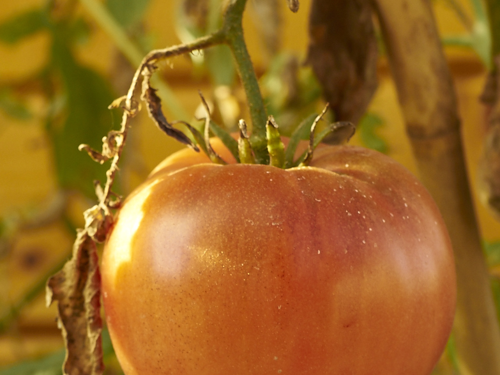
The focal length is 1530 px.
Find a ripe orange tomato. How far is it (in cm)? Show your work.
Location: (278, 300)
Endpoints: (105, 312), (455, 285)
Span in the image = sqrt((455 - 105)^2 + (312 - 285)^2) = 351 px
True span: about 6.8 cm
Depth = focal length * true span / span in the image = 1530 * 6.8 / 351 = 29.6 cm
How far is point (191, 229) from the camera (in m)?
0.293
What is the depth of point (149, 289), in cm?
29.7
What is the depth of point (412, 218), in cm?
30.2
